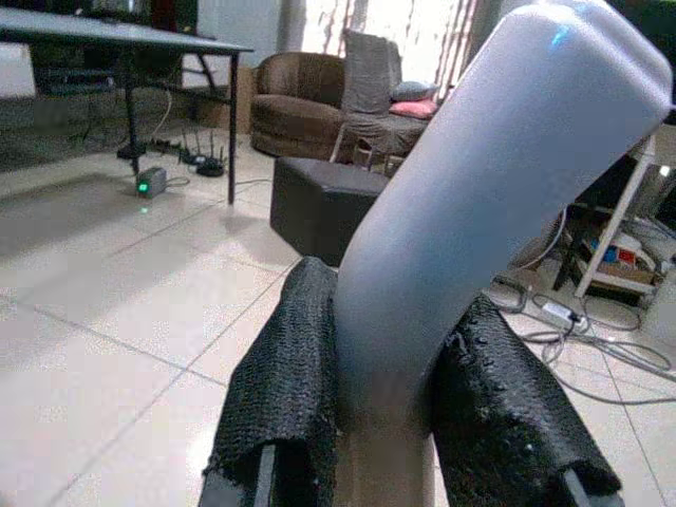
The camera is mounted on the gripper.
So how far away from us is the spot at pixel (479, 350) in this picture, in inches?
It's about 2.4 inches away.
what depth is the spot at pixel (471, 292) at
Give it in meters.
Roughly 0.068 meters from the viewpoint.
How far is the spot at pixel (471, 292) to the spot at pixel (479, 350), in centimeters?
Estimated: 1.0 centimeters.
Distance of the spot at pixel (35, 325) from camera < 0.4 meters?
no
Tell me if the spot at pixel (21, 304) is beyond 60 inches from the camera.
no
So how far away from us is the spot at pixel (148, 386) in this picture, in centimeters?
The camera is 89.1 centimeters from the spot at pixel (148, 386).
